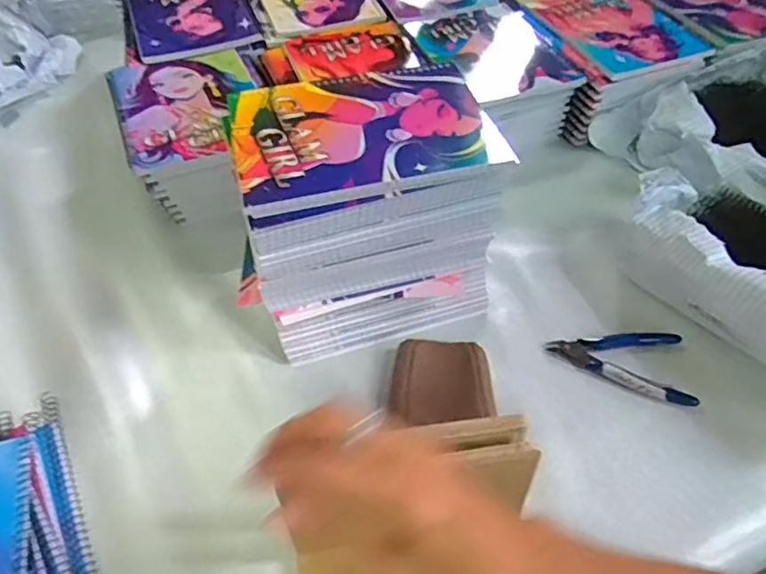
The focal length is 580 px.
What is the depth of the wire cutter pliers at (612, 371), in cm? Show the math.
Opposite edges: (543, 346), (699, 403)
Real size across the view ~ 14.6 cm
Apparent size = sqrt((699 - 543)**2 + (403 - 346)**2) = 166 px
Distance = focal length * real size / apparent size = 580 * 14.6 / 166 = 51.0 cm
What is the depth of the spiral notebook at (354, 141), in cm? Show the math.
Opposite edges: (236, 178), (499, 129)
Real size across the view ~ 20.9 cm
Apparent size = sqrt((499 - 236)**2 + (178 - 129)**2) = 268 px
Distance = focal length * real size / apparent size = 580 * 20.9 / 268 = 45.2 cm
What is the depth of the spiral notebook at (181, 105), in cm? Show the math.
Opposite edges: (117, 121), (258, 83)
Real size across the view ~ 15.8 cm
Apparent size = sqrt((258 - 117)**2 + (121 - 83)**2) = 146 px
Distance = focal length * real size / apparent size = 580 * 15.8 / 146 = 62.8 cm
